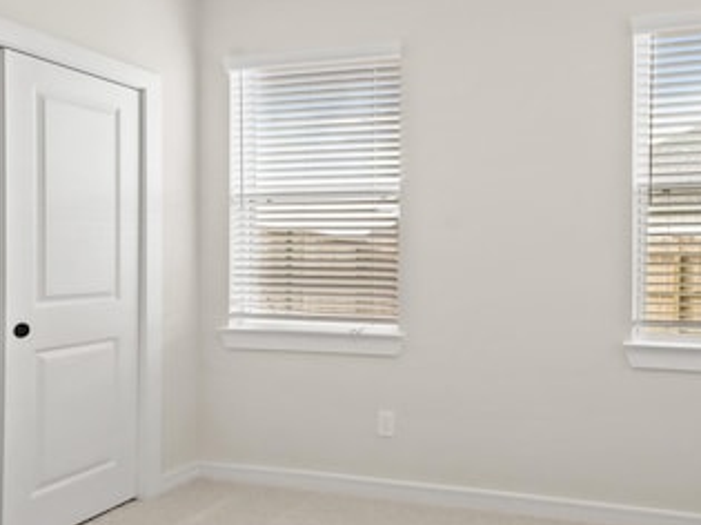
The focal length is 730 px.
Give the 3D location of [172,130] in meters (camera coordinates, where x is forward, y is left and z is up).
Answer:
(3.84, 0.87, 0.66)

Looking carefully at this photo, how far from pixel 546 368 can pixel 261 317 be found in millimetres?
1516

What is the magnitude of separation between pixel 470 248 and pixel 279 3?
160cm

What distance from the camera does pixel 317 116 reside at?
3.74 m

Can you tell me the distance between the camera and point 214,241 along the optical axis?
13.1 feet

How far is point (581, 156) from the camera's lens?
309 centimetres

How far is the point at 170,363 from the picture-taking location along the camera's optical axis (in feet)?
12.7

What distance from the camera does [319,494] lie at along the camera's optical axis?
145 inches

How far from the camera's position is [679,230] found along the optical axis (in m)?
2.94

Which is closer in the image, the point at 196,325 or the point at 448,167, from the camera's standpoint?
the point at 448,167

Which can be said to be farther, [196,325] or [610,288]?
[196,325]

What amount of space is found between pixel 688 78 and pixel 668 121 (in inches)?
7.6

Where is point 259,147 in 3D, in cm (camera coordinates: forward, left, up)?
(390, 45, 59)

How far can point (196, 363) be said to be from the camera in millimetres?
4041

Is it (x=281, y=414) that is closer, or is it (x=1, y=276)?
(x=1, y=276)

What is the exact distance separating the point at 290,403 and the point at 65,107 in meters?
1.71

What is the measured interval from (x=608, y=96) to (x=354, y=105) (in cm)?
124

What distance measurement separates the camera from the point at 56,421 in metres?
3.27

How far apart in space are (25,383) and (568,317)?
223cm

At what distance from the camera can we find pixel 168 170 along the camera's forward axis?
3807 millimetres

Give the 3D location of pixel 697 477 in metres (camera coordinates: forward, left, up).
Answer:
(2.91, -1.46, -0.91)
